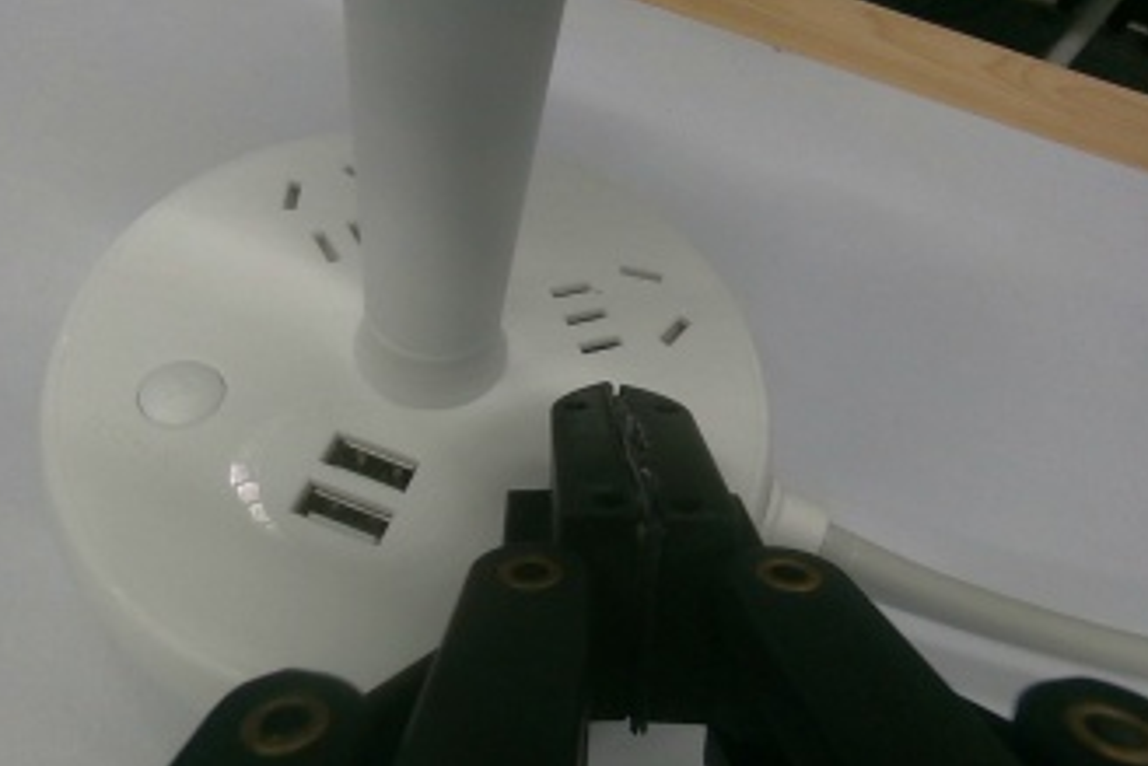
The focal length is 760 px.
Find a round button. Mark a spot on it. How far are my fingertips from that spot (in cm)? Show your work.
Where the fingertips would meet: pixel (597, 460), depth ≈ 11.2 cm
Round button: pixel (183, 393), depth ≈ 11.4 cm
Forward = object depth - fingertip depth = 11.4 - 11.2 = 0.2 cm
Right of the fingertips ≈ -6.2 cm
Down from the fingertips ≈ -1.0 cm
Straight-line distance = √(forward² + right² + down²) = √(0.2² + (-6.2)² + (-1.0)²) = 6.3 cm
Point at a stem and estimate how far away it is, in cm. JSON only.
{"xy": [442, 190], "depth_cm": 7.3}
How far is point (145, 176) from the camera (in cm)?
17.5
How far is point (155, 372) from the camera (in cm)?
11.5
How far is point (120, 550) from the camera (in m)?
0.100
